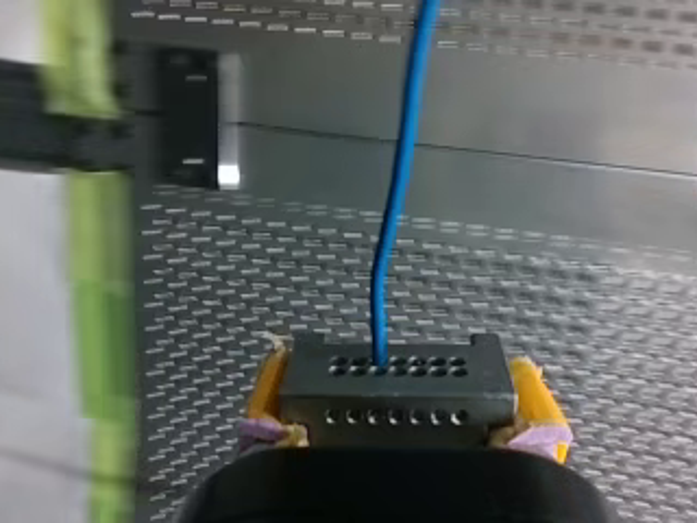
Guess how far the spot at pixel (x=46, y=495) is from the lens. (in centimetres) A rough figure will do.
Around 62 centimetres.
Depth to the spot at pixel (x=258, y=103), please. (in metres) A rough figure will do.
Around 0.48 metres.
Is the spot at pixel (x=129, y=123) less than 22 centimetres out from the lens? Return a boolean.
False
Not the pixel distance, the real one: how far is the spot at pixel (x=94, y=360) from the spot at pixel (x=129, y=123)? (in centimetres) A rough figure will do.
Around 20 centimetres.
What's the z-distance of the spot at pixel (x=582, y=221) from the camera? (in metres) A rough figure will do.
Around 0.46 metres.
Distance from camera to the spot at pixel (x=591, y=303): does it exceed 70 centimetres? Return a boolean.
False
